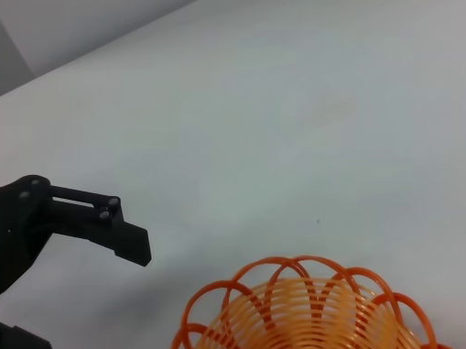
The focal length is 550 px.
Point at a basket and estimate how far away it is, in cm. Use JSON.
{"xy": [287, 331], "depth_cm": 28.1}
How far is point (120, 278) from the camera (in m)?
0.369
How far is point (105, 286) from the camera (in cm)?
36.7
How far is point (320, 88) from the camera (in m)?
0.466
